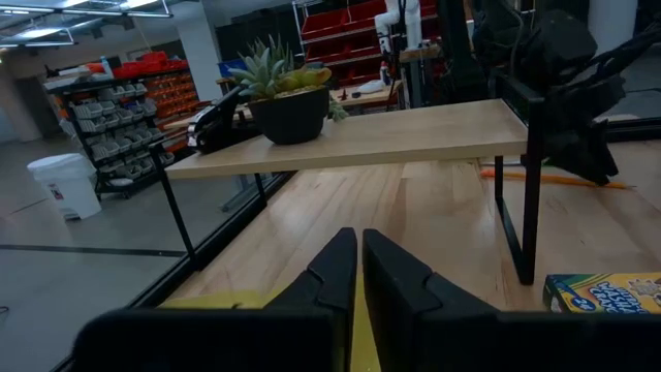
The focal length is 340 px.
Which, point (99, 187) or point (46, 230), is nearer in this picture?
point (46, 230)

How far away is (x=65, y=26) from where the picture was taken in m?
3.64

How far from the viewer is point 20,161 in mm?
3857

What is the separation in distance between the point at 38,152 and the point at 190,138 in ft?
15.67

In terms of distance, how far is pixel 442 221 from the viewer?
1.507ft

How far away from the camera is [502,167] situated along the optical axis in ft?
1.58

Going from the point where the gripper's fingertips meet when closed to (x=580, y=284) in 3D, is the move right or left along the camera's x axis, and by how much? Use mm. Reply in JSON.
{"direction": "right", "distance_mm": 206}

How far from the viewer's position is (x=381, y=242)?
0.09 metres

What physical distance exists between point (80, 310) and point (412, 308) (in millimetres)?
2335

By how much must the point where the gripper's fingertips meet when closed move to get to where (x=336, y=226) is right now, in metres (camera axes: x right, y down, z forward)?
(-0.005, 0.037, 0.388)

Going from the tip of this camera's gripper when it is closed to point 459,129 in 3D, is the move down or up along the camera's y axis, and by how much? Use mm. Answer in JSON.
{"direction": "up", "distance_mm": 78}

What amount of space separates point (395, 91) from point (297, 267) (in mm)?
1840

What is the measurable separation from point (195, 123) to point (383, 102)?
164.9cm

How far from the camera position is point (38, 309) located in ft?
6.22

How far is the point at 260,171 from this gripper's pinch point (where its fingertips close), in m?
0.27

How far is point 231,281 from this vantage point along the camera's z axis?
1.359 ft

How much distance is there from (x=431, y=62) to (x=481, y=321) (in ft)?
7.87

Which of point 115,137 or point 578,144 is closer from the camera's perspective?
point 578,144

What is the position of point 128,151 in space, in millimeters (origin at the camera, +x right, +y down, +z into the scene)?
(-2187, -405, 3555)

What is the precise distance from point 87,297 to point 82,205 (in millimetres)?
1591

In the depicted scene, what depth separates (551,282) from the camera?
298mm

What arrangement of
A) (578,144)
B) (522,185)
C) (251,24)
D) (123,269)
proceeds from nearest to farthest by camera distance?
(578,144) → (522,185) → (123,269) → (251,24)

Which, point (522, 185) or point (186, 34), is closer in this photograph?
point (522, 185)

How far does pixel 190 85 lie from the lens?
428.5 cm

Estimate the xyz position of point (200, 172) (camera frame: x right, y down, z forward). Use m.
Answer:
(-0.153, -0.020, 0.387)

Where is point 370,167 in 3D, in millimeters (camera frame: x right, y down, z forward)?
(78, -44, 698)

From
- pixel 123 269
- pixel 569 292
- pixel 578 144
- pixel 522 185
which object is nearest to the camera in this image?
pixel 569 292
